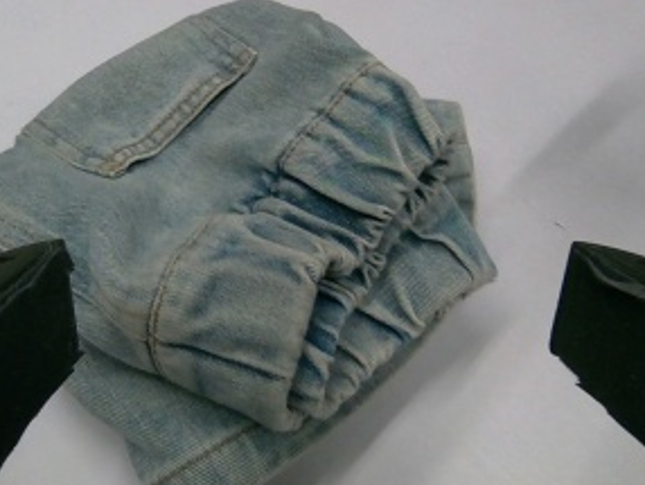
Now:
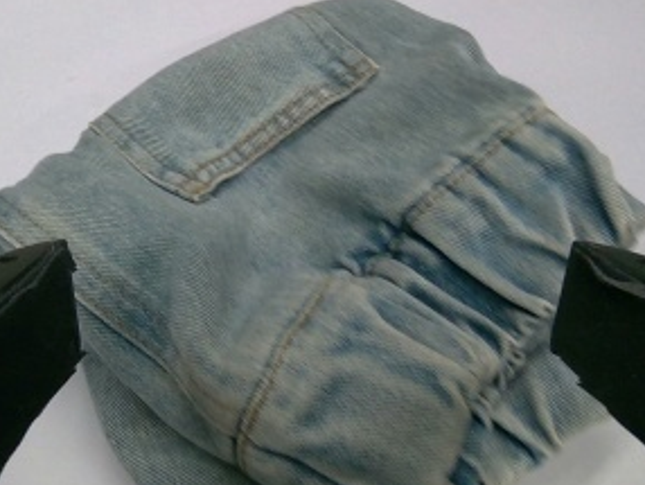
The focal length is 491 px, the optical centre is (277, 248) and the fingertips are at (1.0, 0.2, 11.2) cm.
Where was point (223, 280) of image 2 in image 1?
[132, 228]
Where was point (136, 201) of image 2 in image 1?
[58, 178]
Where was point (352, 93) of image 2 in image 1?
[239, 77]
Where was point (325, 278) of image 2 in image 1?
[213, 215]
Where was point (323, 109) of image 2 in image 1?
[217, 94]
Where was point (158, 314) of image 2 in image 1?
[82, 260]
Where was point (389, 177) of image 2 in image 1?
[266, 136]
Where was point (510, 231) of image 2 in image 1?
[356, 159]
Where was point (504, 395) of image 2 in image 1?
[373, 292]
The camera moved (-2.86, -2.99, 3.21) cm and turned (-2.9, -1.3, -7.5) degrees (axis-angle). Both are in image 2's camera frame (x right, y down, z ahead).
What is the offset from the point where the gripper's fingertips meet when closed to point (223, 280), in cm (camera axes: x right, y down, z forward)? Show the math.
Match in image 1: (132, 228)
Lens distortion: small
Corrected for the turn = (132, 228) rotated by (2.9, 1.3, 7.5) degrees = (149, 185)
Disparity in y = 185 − 280 = -95 px
Pixels from centre = 185 − 248 = -63 px
Depth = (focal length × move down − pixels from centre × move ahead) ÷ disparity = (491 × (-2.99) − (-63) × 3.21) ÷ (-95) = (-1468.09 − (-202.23)) ÷ (-95) = -1265.86 ÷ (-95) = 13.3 cm
Right of the camera = (x − centre x) × depth ÷ focal length = (223 − 277) × 13.3 ÷ 491 = -1.5 cm
Down from the camera = (y − centre y) × depth ÷ focal length = (280 − 248) × 13.3 ÷ 491 = 0.9 cm
From the fingertips = (right, down, depth) − fingertips = (-1.5, 0.9, 13.3) − (1.0, 0.2, 11.2) = (-2.5, 0.7, 2.1) cm
Between the fingers? no
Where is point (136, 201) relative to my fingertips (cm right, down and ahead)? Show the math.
Match in image 1: (58, 178)
Lens distortion: small
Corrected for the turn = (58, 178) rotated by (2.9, 1.3, 7.5) degrees = (82, 126)
Disparity in y = 126 − 201 = -75 px
Pixels from centre = 126 − 248 = -122 px
Depth = (focal length × move down − pixels from centre × move ahead) ÷ disparity = (491 × (-2.99) − (-122) × 3.21) ÷ (-75) = (-1468.09 − (-391.62)) ÷ (-75) = -1076.47 ÷ (-75) = 14.4 cm
Right of the camera = (x − centre x) × depth ÷ focal length = (136 − 277) × 14.4 ÷ 491 = -4.1 cm
Down from the camera = (y − centre y) × depth ÷ focal length = (201 − 248) × 14.4 ÷ 491 = -1.4 cm
From the fingertips = (right, down, depth) − fingertips = (-4.1, -1.4, 14.4) − (1.0, 0.2, 11.2) = (-5.1, -1.6, 3.2) cm
Between the fingers? no
